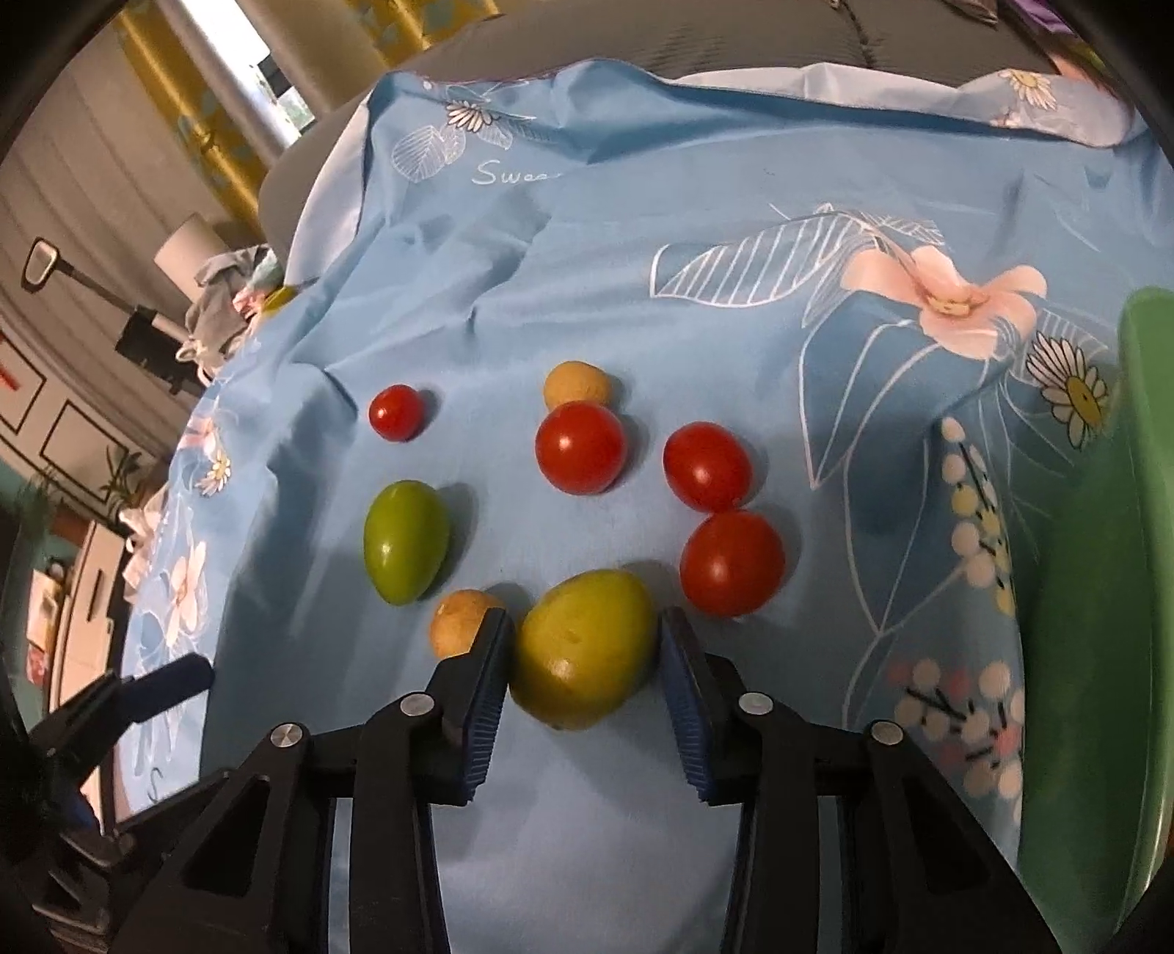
If a flash went off at the camera, which object would its light reach first, the lone small tomato located at column 395, row 412 or the small tan fruit located at column 459, row 621?
Options: the small tan fruit | the lone small tomato
the small tan fruit
Is pulling the lone small tomato located at column 395, row 412 to the left in the photo a way to move it away from the yellow-green fruit located at column 585, row 650?
Options: no | yes
yes
If this image were a map with north pointing up, which of the lone small tomato located at column 395, row 412 or the yellow-green fruit located at column 585, row 650 would lie further north?
Options: the lone small tomato | the yellow-green fruit
the lone small tomato
Viewing this photo on a small screen that starts at the top and scrolls down, which of the lone small tomato located at column 395, row 412 or the small tan fruit located at column 459, row 621 comes into view first?
Options: the lone small tomato | the small tan fruit
the lone small tomato
Suppose the lone small tomato located at column 395, row 412 moved straight down the image without any sideways drift. Would it end up in the left half of the frame?
Options: no | yes
yes
